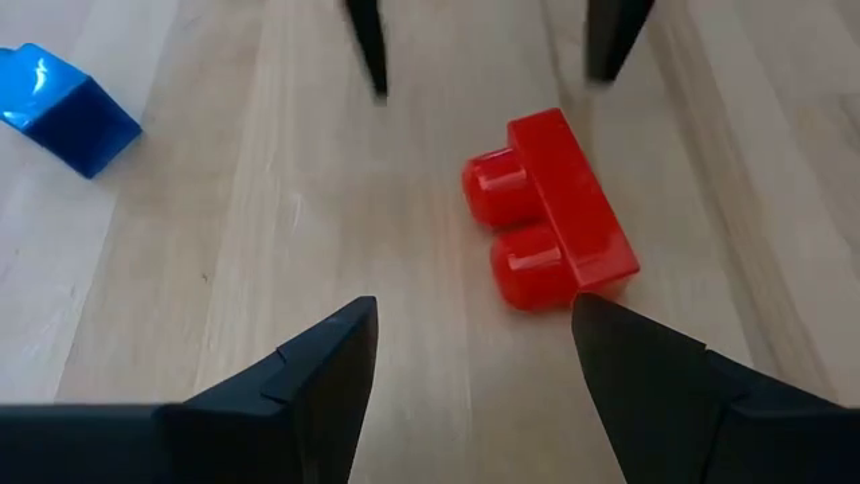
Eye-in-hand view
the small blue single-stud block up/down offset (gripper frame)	up by 4.9 cm
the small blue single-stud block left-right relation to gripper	left
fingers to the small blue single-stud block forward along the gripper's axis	7.3 cm
